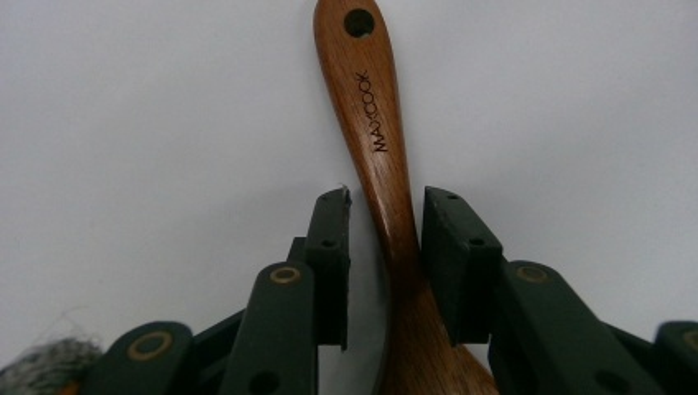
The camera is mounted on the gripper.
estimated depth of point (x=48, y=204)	11.5 centimetres
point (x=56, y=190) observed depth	11.5 centimetres
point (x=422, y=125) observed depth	11.6 centimetres
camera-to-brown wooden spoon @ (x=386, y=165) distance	10.4 centimetres
